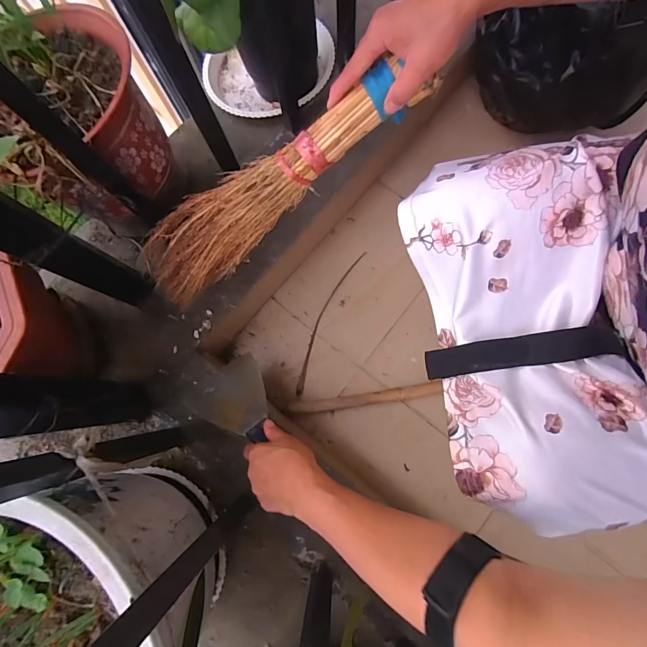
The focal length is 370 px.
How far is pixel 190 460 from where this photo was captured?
1.659 ft

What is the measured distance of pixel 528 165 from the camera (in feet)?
1.20

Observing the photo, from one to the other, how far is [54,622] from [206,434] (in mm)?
228

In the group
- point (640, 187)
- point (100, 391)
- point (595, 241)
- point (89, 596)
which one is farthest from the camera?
point (100, 391)

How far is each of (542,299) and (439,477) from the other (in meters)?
0.34

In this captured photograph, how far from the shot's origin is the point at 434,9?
30.6cm

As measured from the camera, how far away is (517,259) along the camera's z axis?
38.1 centimetres

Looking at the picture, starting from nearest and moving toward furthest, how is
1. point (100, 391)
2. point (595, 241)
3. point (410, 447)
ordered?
point (595, 241) → point (100, 391) → point (410, 447)

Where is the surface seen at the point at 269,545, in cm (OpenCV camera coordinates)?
(-7.0, 28.7, 48.5)

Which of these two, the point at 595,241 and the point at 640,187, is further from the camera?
the point at 595,241

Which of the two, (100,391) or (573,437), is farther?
(100,391)

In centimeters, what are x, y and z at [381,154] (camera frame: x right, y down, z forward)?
(10.8, -31.5, 70.0)

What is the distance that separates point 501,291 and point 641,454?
0.18 meters

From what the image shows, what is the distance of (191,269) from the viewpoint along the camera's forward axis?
446mm

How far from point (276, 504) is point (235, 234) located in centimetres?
30.0

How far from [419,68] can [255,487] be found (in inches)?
17.15

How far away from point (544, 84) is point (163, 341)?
68.4cm

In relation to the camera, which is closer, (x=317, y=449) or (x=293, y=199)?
(x=293, y=199)

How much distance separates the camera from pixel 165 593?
25.4 cm

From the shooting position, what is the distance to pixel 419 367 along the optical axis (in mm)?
643

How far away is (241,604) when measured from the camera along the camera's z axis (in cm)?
48.5

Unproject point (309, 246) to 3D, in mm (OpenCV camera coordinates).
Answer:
(-25, -142, 692)

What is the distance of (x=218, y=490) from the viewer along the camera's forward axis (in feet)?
1.63
